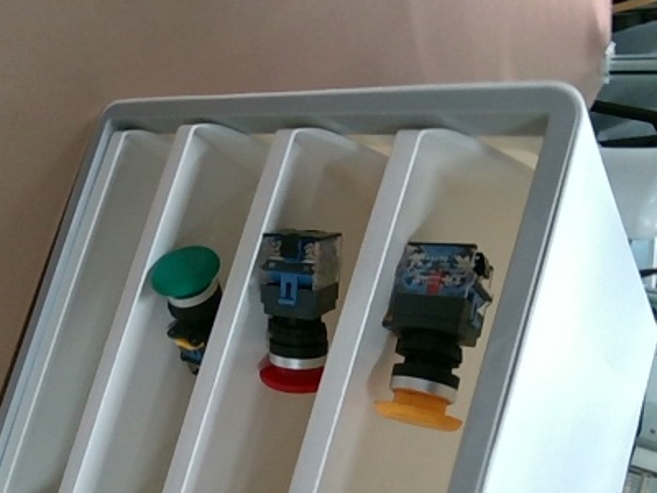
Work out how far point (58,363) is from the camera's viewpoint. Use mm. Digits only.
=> 363
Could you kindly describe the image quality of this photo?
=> The image is somewhat soft and low in resolution, but the main objects are clear enough to make out.
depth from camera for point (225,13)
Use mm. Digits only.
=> 483
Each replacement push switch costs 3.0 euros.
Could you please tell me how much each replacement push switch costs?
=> 3.0 euros
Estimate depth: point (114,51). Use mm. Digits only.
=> 405
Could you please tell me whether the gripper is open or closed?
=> No gripper is visible
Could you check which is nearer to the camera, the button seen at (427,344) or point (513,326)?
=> point (513,326)
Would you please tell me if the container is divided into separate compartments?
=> Yes, it is divided into several long compartments.
